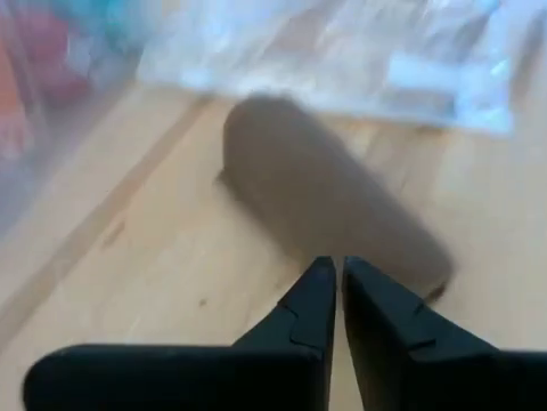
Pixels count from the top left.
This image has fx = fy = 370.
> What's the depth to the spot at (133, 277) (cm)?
17.0 centimetres.
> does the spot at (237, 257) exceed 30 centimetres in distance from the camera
No.
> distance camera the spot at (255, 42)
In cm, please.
24.7 centimetres.
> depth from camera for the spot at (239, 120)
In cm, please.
19.8 centimetres.
